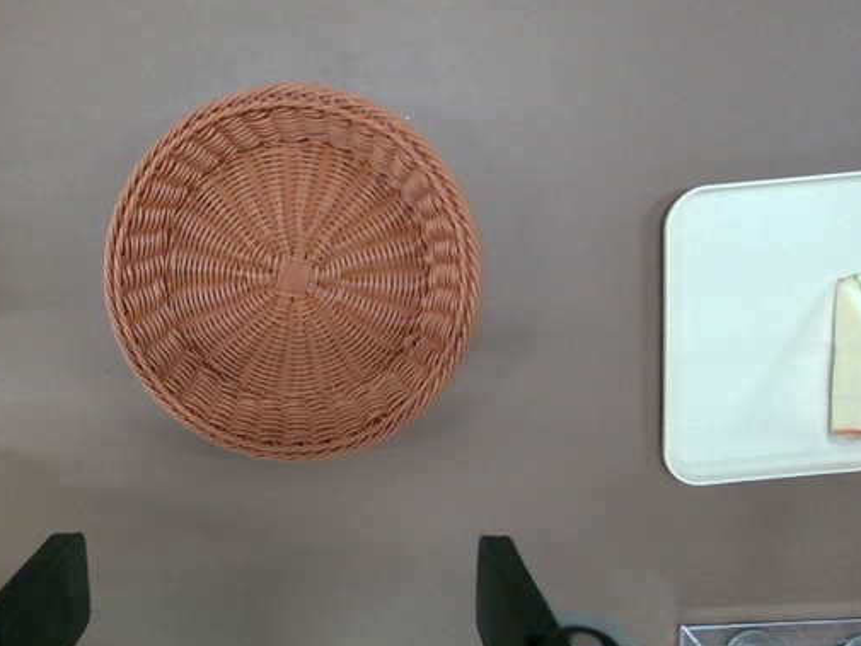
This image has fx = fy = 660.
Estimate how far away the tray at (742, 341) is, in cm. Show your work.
True span: about 26.6 cm
Edge pixels: (769, 181), (769, 478)
Span in the image = 478 - 181 = 297 px
Depth = focal length * true span / span in the image = 660 * 26.6 / 297 = 59.1 cm
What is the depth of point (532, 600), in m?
0.12
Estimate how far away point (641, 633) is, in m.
0.63
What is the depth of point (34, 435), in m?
0.60
